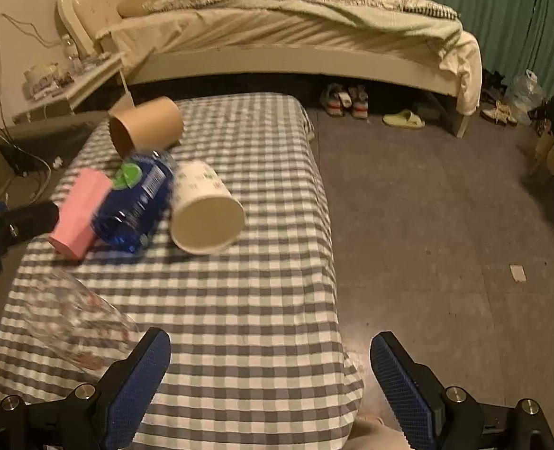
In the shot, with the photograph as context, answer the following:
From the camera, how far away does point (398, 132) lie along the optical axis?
4.519ft

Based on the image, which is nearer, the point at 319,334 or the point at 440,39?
the point at 319,334

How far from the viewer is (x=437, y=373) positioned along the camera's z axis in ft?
2.137

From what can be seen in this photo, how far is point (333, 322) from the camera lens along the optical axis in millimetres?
244

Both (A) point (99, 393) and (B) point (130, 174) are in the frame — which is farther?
(B) point (130, 174)

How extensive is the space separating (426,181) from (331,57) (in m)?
0.706

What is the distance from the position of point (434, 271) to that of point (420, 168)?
21.37 inches

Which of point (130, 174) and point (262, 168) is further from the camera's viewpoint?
point (262, 168)

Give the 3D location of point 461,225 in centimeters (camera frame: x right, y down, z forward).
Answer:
(72.1, -1.5, 98.3)

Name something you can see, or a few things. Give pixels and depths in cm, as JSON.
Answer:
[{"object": "cup", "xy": [77, 324], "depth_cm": 15.8}]

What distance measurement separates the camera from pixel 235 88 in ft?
5.323

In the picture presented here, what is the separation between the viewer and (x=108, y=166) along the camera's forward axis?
395mm

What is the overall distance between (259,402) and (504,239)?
1205 millimetres

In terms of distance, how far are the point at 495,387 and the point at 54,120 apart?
5.358 ft

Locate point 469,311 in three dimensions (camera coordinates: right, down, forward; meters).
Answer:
(0.620, 0.260, 0.760)

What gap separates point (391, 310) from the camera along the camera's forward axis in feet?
2.571

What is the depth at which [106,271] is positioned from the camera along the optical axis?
0.912 ft

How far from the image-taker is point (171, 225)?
252 millimetres
